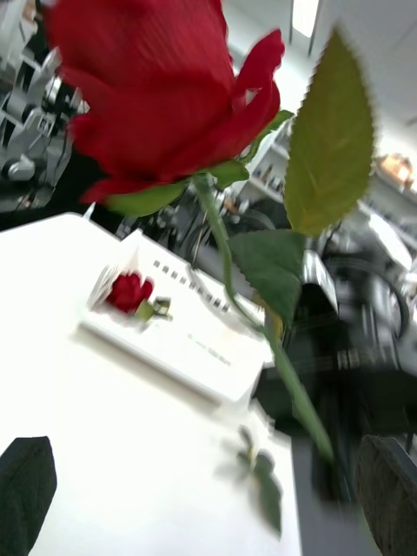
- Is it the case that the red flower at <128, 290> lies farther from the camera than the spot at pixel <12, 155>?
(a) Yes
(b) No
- (b) No
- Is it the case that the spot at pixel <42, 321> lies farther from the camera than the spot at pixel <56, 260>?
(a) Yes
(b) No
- (b) No
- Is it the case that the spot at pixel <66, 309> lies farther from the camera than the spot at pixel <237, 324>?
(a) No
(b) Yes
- (a) No
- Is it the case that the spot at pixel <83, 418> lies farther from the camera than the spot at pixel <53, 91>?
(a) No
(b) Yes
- (a) No
